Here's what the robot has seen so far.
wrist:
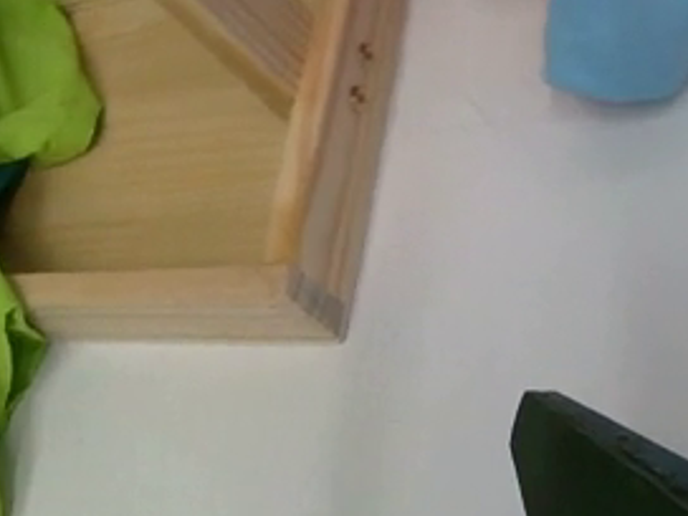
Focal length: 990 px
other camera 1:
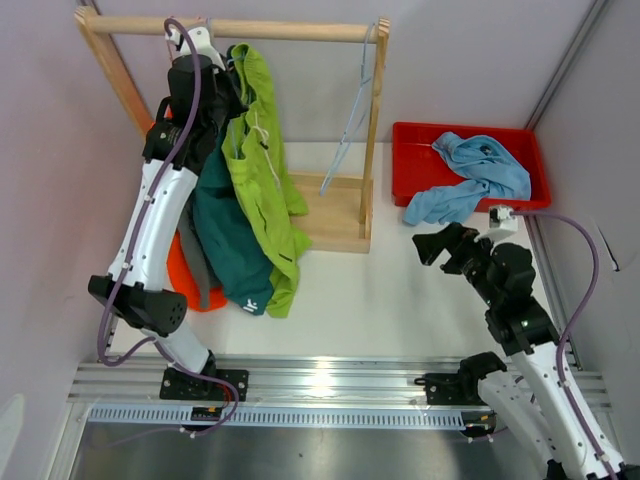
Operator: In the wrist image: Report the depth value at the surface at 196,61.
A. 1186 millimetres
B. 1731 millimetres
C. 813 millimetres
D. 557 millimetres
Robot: D.
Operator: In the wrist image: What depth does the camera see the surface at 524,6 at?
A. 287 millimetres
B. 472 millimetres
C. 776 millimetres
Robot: B.
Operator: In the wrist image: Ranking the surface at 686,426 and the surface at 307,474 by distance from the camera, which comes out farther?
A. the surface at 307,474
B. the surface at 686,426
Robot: A.
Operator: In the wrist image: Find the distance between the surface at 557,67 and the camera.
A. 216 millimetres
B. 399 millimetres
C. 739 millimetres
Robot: B.
